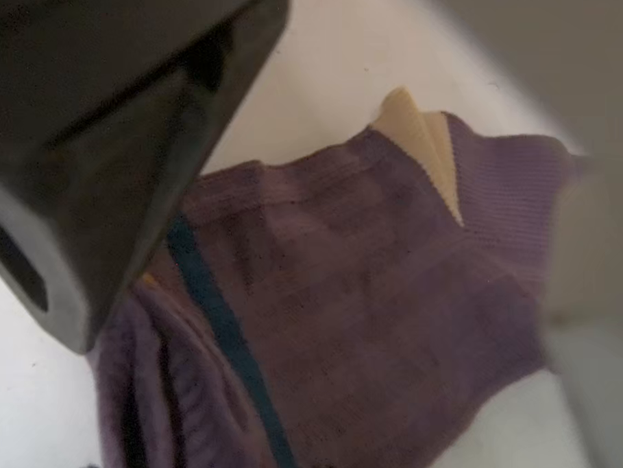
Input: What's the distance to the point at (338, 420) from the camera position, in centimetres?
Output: 13.4 cm
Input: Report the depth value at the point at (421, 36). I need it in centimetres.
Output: 25.8 cm
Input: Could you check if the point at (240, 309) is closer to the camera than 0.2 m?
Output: yep
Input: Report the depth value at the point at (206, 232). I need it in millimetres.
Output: 141 mm
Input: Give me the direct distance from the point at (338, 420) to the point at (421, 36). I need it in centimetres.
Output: 19.6 cm
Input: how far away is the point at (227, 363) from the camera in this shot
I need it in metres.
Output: 0.128 m
